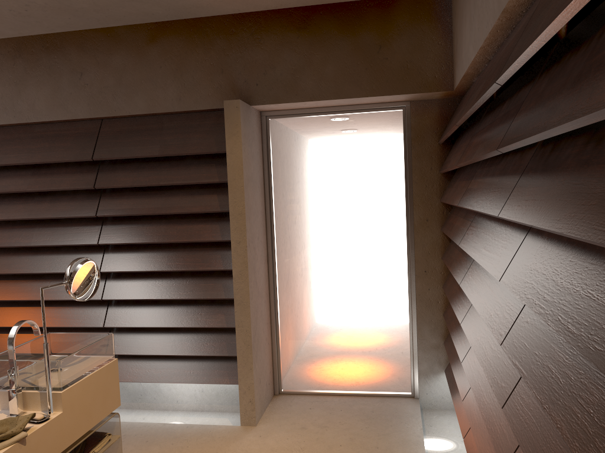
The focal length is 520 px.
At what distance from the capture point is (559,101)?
103cm

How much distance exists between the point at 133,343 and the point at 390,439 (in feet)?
5.90

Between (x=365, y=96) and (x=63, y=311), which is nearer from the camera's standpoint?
(x=365, y=96)

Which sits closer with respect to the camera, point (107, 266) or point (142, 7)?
point (142, 7)

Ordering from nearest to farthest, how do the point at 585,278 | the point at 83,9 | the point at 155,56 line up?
the point at 585,278 → the point at 83,9 → the point at 155,56

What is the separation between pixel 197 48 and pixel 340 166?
47.6 inches

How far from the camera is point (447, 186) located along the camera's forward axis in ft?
11.2

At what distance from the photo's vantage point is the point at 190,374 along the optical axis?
351 centimetres

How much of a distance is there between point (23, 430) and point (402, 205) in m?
2.49

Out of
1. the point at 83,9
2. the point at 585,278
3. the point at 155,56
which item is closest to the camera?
the point at 585,278

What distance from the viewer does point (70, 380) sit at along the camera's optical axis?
2124 mm

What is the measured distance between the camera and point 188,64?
3.41 meters

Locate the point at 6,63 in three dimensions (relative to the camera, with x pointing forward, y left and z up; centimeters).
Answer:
(363, 205, 113)

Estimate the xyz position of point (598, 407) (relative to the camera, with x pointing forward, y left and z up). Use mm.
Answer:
(906, -511, -313)

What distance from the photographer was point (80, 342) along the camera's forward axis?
8.16ft

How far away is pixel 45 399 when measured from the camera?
2.07 meters

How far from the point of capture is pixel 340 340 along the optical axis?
144 inches

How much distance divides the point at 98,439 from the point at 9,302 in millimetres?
1851

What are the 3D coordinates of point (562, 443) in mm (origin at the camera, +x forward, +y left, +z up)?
(1140, -565, -474)

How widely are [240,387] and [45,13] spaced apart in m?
2.46

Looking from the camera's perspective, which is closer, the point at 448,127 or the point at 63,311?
the point at 448,127

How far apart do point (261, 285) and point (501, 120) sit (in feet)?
6.94

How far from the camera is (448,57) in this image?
313cm
